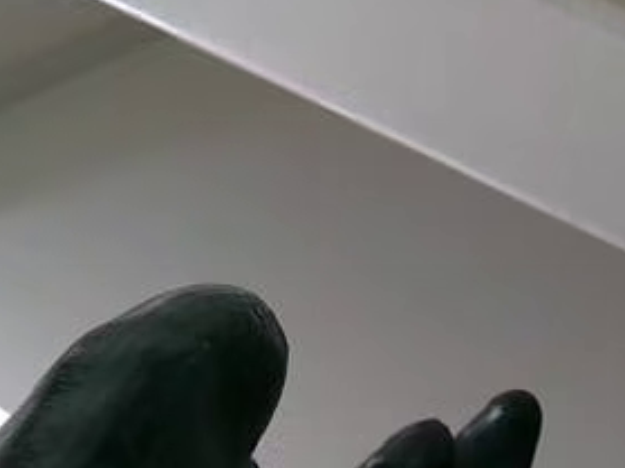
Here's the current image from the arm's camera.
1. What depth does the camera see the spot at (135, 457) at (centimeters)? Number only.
7.3
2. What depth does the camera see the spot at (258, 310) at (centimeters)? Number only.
9.6
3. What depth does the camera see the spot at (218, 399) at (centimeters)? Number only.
8.5
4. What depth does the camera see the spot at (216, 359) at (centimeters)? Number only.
8.6
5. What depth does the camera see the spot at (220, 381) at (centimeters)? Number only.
8.6
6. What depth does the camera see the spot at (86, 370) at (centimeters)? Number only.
7.5
